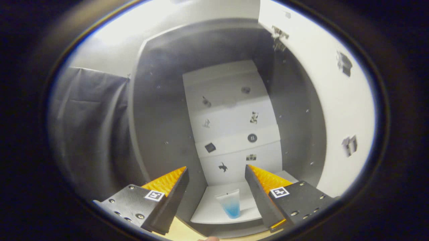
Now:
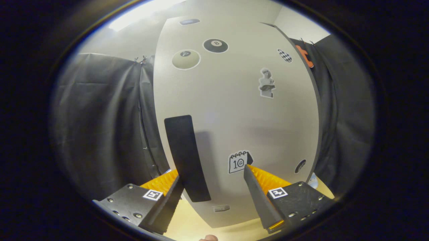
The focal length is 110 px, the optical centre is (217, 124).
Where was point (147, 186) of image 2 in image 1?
on the gripper
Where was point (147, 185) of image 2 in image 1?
on the gripper
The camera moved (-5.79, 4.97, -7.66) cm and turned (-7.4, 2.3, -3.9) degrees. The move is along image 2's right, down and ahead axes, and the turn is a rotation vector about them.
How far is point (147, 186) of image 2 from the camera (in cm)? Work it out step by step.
Match in image 1: it moves with the camera, so can't triangulate
Estimated depth ≈ 8.1 cm
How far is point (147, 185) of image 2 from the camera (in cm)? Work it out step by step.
Match in image 1: it moves with the camera, so can't triangulate
Estimated depth ≈ 8.2 cm
